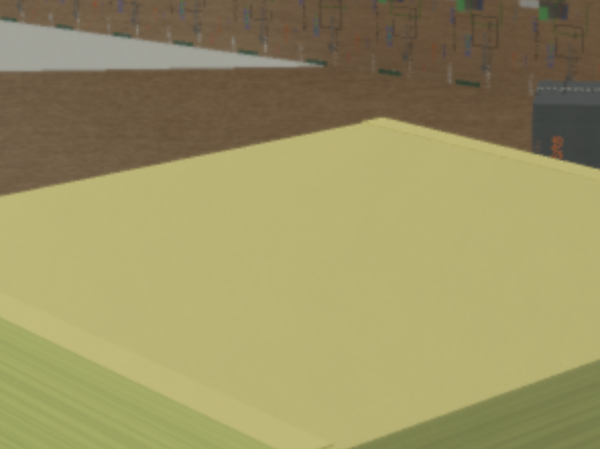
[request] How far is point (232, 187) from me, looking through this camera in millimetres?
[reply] 619
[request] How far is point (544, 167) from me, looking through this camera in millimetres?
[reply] 638
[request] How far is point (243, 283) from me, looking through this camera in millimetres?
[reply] 514
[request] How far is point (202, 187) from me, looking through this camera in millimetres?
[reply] 619
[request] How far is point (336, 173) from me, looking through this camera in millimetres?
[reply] 635
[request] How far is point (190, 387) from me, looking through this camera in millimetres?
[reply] 433
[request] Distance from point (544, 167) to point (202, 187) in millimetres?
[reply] 126
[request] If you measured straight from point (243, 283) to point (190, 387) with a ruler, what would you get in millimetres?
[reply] 84
